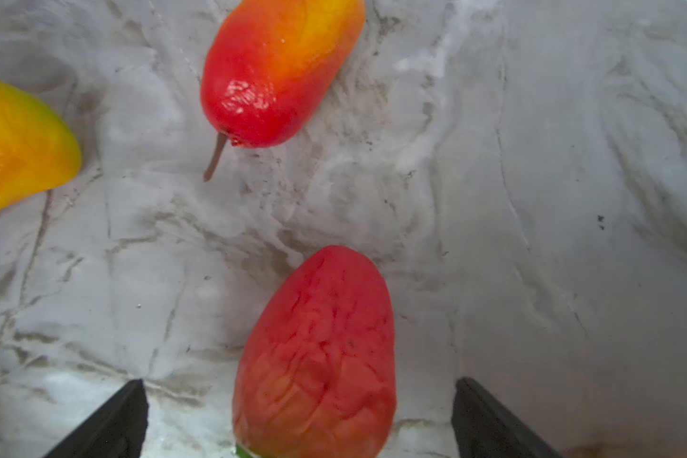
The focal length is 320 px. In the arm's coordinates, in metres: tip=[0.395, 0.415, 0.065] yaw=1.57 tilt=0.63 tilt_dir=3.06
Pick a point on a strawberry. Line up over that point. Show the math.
Strawberry: at (316, 365)
Where the gripper would land: (298, 394)
Offset right in the image ≈ 0.006 m
Offset up in the image ≈ 0.008 m
Image right, in the arm's axes = (cos(yaw), sin(yaw)) = (cos(1.57), sin(1.57)) = (0.001, 1.000)
Image up, in the arm's axes = (-sin(yaw), cos(yaw)) = (-1.000, 0.001)
Move = offset right × image right + offset up × image up = 0.006 × (0.001, 1.000) + 0.008 × (-1.000, 0.001) = (-0.008, 0.006) m
Target = tip + move = (0.395, 0.415) + (-0.008, 0.006) = (0.387, 0.421) m
Distance to move = √((-0.008)² + 0.006²) = 0.010 m
Lined up to begin with (within 0.02 m)? 0.010 < 0.02, so yes
